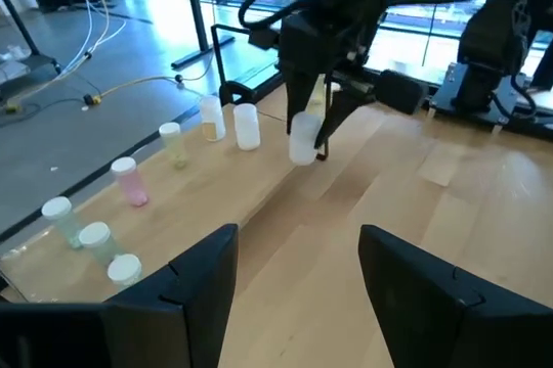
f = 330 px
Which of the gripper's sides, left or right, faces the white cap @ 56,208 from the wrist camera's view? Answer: Left
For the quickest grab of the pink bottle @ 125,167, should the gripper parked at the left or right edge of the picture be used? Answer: Left
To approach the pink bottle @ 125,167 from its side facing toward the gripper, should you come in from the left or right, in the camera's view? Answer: Right
